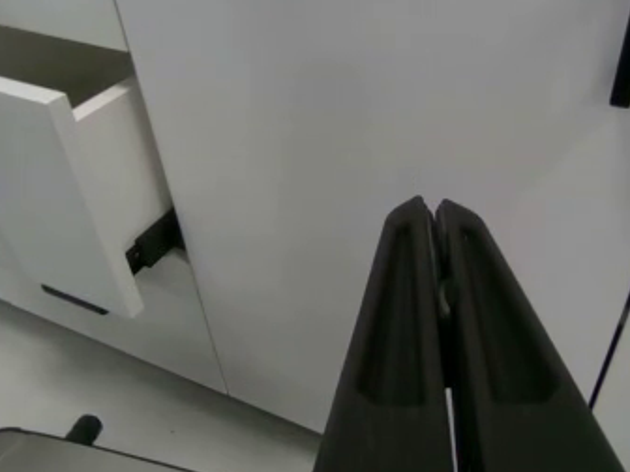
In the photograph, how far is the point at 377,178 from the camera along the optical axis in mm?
434

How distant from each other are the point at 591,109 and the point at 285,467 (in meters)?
0.616

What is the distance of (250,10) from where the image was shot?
0.396 metres

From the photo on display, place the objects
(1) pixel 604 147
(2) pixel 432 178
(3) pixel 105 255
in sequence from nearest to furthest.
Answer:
(1) pixel 604 147 → (2) pixel 432 178 → (3) pixel 105 255

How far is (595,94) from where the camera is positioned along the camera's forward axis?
0.308 metres

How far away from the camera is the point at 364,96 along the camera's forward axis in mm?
396

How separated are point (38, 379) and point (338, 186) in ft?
2.185

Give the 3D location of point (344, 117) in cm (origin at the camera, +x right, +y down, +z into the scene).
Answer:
(2.1, -8.0, 41.5)

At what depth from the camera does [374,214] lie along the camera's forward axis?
458 millimetres

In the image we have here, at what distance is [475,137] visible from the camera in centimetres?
37.0

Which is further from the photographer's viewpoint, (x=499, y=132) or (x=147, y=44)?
(x=147, y=44)

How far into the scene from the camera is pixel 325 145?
17.27 inches

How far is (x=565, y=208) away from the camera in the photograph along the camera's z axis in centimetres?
36.1

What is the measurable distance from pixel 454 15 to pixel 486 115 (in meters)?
0.061

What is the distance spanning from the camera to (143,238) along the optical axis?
57.0 cm

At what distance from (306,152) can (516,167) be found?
156 millimetres

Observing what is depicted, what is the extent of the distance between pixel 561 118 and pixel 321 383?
40.3 centimetres

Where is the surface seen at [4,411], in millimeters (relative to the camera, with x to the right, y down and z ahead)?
(-418, 240, 893)

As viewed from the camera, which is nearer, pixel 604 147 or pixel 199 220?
pixel 604 147

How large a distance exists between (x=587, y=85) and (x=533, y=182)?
74 millimetres

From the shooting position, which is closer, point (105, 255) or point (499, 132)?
point (499, 132)

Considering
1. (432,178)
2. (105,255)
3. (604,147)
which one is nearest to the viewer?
(604,147)

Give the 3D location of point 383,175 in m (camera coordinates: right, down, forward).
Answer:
(0.050, -0.043, 0.430)
